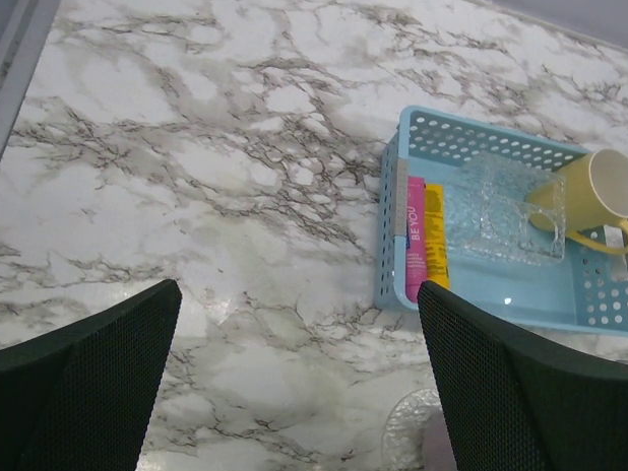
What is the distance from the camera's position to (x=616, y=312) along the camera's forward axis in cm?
44.9

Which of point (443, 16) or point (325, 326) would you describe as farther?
point (443, 16)

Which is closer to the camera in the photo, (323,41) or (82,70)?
(82,70)

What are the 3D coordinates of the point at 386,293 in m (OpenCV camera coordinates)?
(0.072, 0.058, 0.392)

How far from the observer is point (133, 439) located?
113 millimetres

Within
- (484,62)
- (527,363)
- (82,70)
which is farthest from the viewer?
(484,62)

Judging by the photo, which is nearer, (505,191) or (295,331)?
(295,331)

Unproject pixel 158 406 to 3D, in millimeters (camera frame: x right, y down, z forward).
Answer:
(-139, 152, 351)

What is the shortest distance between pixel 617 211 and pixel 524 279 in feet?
0.40

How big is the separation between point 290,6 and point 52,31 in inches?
10.88

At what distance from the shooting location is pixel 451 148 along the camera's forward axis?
46.6 centimetres

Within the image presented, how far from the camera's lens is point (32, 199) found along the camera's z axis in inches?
14.73

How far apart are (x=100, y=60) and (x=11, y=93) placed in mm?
92

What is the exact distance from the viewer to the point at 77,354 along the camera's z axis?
0.09 meters

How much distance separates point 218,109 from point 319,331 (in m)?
0.27

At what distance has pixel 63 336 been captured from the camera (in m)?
0.09

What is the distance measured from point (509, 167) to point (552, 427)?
402 millimetres

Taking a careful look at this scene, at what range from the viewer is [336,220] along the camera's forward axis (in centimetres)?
44.4

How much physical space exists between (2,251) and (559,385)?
43.4 centimetres

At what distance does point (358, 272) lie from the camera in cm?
43.3

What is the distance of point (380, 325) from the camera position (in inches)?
16.63

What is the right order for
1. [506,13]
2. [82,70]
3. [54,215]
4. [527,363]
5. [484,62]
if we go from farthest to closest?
[506,13], [484,62], [82,70], [54,215], [527,363]

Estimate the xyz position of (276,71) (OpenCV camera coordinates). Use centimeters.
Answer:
(-4.5, -19.8, 48.1)
